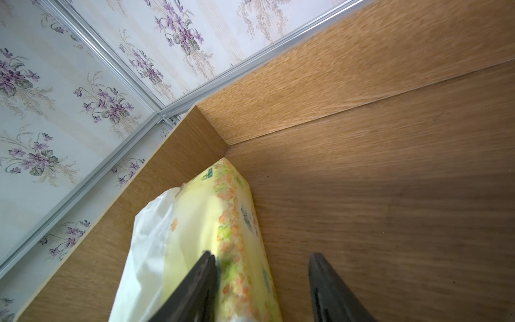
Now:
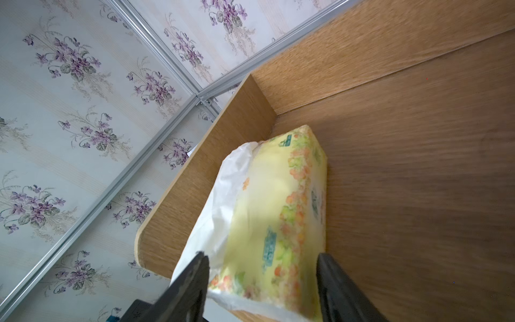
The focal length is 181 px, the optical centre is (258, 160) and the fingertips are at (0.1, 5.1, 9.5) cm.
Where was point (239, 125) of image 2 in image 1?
[179, 162]
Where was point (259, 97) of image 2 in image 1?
[206, 128]
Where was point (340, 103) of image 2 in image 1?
[282, 141]
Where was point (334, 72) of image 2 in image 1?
[276, 110]
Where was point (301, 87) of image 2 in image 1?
[247, 121]
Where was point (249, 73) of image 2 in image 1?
[195, 104]
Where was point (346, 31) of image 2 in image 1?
[281, 74]
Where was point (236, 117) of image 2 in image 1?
[175, 154]
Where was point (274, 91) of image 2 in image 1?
[222, 124]
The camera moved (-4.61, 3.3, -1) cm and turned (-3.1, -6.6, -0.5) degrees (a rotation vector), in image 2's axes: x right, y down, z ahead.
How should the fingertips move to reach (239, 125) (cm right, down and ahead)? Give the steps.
In image 1: (179, 162)
Lens distortion: small
Corrected for the turn = (179, 162) rotated by (3.1, 6.6, 0.5) degrees = (203, 152)
Shift in x = 203 − 239 = -36 px
Pixels from centre = 203 − 258 = -55 px
Depth = (focal length × move right − pixels from centre × move ahead) ÷ shift = (181 × (-4.61) − (-55) × (-1)) ÷ (-36) = (-834.41 − 55) ÷ (-36) = -889.41 ÷ (-36) = 24.7 cm
Right of the camera ≈ -2.5 cm
Down from the camera ≈ -4.4 cm
Offset = (right, down, depth) − fingertips = (-2.5, -4.4, 24.7) − (0.1, 5.1, 9.5) = (-2.6, -9.5, 15.2) cm
Between the fingers? no
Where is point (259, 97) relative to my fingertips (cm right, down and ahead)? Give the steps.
In image 1: (206, 128)
Lens distortion: small
Corrected for the turn = (206, 128) rotated by (3.1, 6.6, 0.5) degrees = (228, 118)
Shift in x = 228 − 259 = -31 px
Pixels from centre = 228 − 258 = -30 px
Depth = (focal length × move right − pixels from centre × move ahead) ÷ shift = (181 × (-4.61) − (-30) × (-1)) ÷ (-31) = (-834.41 − 30) ÷ (-31) = -864.41 ÷ (-31) = 27.9 cm
Right of the camera ≈ 0.2 cm
Down from the camera ≈ -9.1 cm
Offset = (right, down, depth) − fingertips = (0.2, -9.1, 27.9) − (0.1, 5.1, 9.5) = (0.1, -14.2, 18.4) cm
Between the fingers? no
